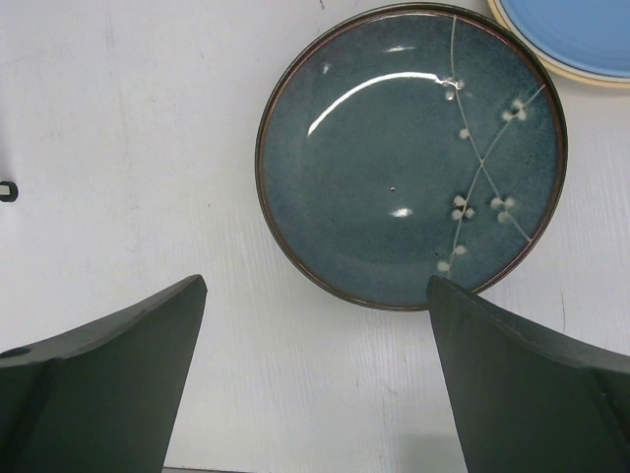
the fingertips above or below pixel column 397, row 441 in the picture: above
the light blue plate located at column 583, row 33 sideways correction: right 7.1 inches
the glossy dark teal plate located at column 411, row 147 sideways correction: right 2.9 inches
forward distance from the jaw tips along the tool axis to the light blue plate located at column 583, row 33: 7.4 inches
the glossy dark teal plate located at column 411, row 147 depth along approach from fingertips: 6.2 inches
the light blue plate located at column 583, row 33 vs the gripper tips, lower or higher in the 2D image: higher
